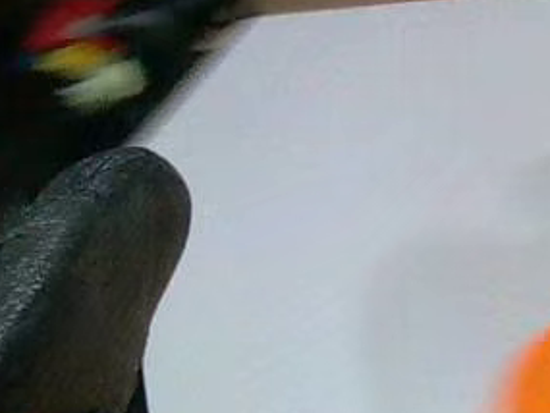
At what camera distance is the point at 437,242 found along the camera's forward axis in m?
0.416

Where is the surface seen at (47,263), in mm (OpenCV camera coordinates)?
(-20, 5, 72)

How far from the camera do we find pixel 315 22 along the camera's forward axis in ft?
2.544

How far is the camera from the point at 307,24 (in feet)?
2.545

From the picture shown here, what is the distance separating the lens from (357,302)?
39.0cm

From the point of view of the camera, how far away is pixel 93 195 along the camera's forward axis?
0.084 meters

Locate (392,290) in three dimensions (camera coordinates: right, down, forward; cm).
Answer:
(5.8, 4.2, 39.1)

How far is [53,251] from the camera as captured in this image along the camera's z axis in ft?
0.240

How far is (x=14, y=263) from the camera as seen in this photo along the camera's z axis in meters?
0.073

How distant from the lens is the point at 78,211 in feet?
0.262

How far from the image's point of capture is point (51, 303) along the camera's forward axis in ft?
0.229
